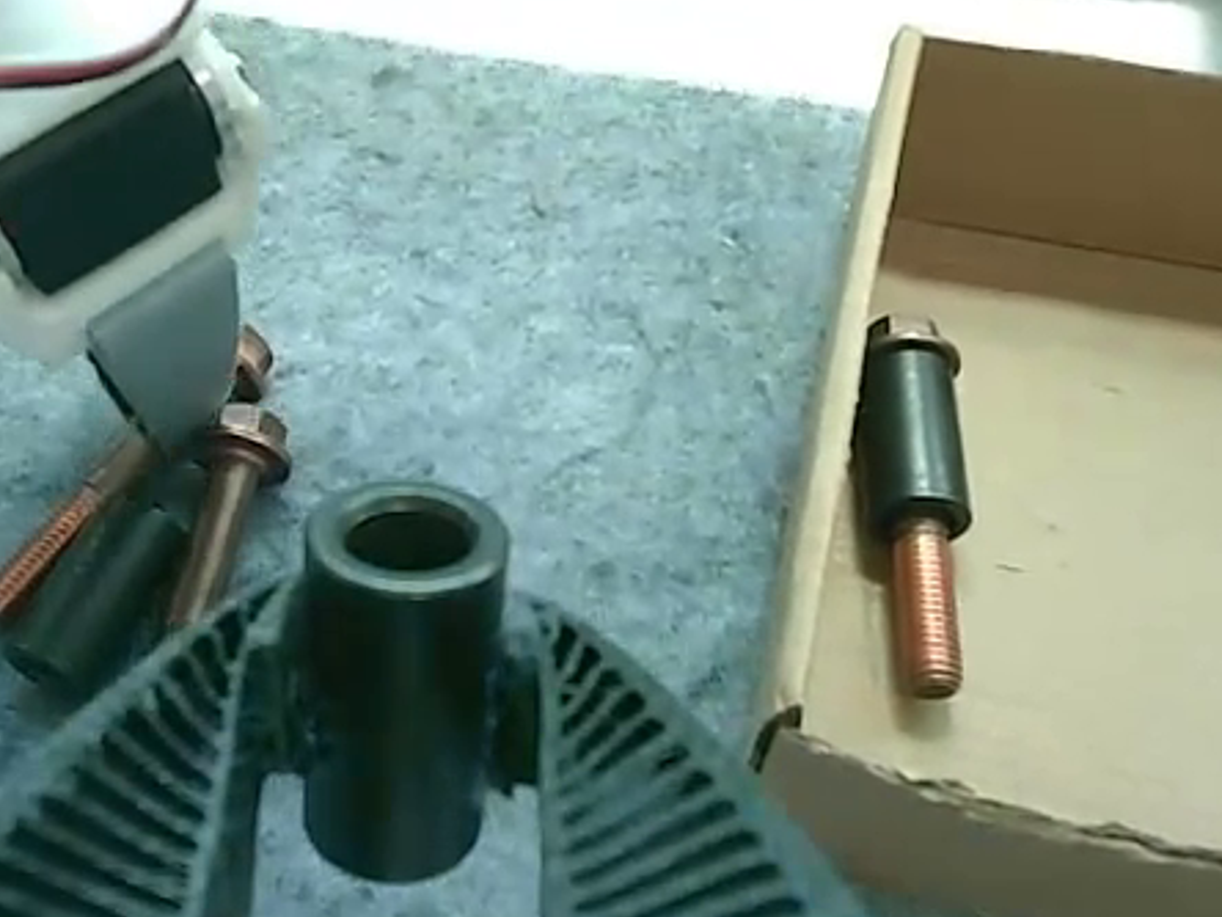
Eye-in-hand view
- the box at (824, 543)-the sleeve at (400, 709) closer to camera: The sleeve
